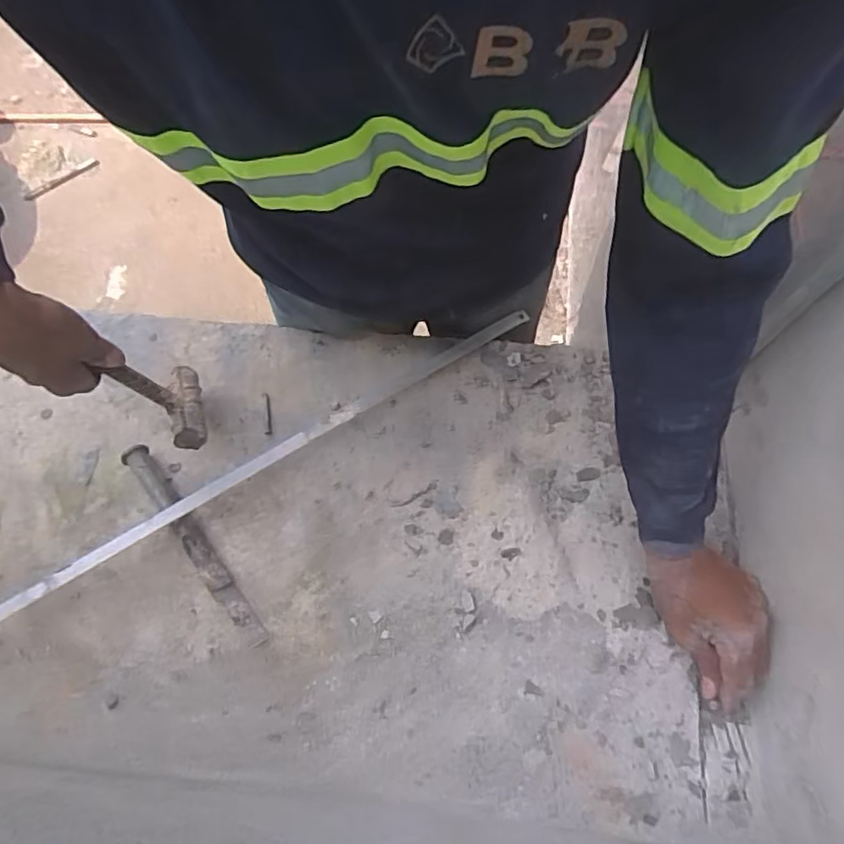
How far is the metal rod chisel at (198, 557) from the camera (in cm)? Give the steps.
Edge pixels: (131, 447), (262, 645)
True size ≈ 23.7 cm
Size in the image = √((262 − 131)² + (645 − 447)²) = 237 px
Focal length ≈ 590 px
Distance = focal length × true size ÷ size in the image = 590 × 23.7 ÷ 237 = 59.0 cm
